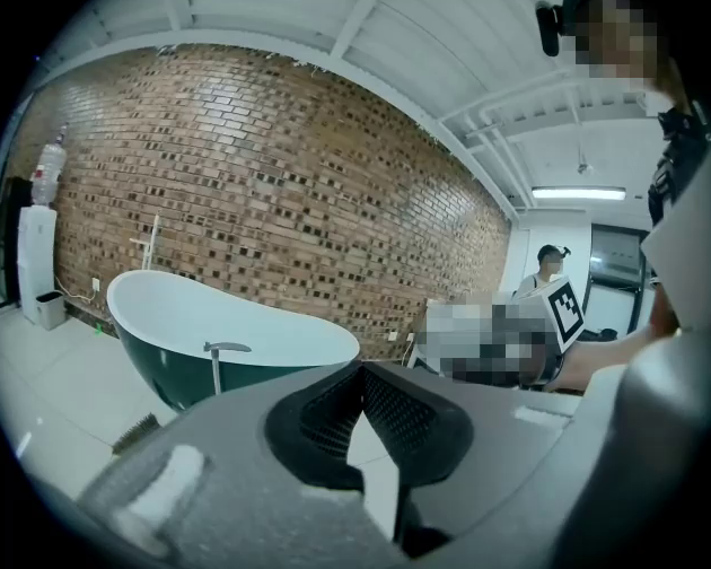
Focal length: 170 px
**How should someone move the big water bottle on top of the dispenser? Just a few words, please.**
Lift upright with both hands.

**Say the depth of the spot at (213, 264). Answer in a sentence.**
The spot at (213, 264) appears at a camera distance of 898 mm.

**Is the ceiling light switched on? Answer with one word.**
Yes

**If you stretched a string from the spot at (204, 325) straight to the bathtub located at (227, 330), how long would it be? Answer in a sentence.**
Measured point to point, the spot at (204, 325) and the bathtub located at (227, 330) are 147 mm apart.

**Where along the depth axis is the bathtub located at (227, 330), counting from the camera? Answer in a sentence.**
Looking through the camera, the bathtub located at (227, 330) is about 928 mm away.

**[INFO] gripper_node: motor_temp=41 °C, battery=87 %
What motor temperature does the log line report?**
The log reports a motor temperature of 41 °C.

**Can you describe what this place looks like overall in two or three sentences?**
This is a bright indoor space with a brick wall, pale floor tiles and a white ceiling with exposed beams. A freestanding tub with a white interior and dark green outside stands near the wall, and a water dispenser is off to the left. On the right, people are visible near a box with a black-and-white square marker, and parts of the view are pixelated.

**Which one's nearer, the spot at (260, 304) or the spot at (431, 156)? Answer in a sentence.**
Of the spot at (260, 304) and the spot at (431, 156), the lower depth value goes to the spot at (260, 304).

